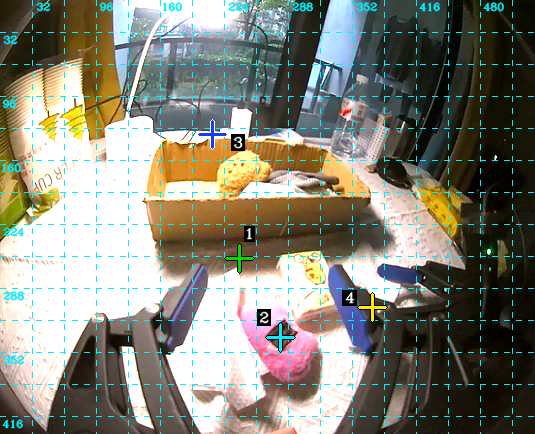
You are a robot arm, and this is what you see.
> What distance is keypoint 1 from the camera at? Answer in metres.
0.211
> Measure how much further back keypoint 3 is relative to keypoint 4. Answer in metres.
0.357
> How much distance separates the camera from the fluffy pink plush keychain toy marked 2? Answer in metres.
0.127
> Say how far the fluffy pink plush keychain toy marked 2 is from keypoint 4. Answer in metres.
0.080
